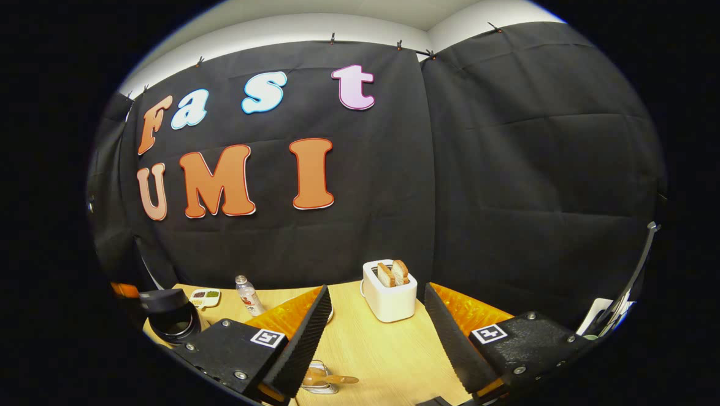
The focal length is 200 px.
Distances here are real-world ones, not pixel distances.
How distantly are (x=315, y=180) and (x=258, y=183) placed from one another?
223 mm

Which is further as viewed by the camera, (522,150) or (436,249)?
(436,249)

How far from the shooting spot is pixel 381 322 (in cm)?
47.9

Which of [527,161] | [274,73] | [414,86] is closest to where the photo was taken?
[527,161]

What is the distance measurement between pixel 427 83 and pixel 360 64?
0.42 m

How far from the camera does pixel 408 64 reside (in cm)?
78.6

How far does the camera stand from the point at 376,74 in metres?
0.74

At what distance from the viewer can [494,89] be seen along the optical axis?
1.752ft

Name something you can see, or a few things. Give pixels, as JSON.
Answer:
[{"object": "pale wooden table", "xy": [378, 350]}]

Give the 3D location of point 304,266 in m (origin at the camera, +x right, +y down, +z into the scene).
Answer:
(-0.231, 0.294, 0.753)

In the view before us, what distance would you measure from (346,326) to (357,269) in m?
0.34

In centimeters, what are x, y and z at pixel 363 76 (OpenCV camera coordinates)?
(0.3, -64.0, 71.4)

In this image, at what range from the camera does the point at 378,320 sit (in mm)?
491

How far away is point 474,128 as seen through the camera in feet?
2.18

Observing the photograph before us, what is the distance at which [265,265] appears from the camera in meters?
0.72

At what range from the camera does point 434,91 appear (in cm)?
84.1

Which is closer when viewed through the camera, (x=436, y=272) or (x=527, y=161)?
(x=527, y=161)

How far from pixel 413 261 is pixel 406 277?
0.40m
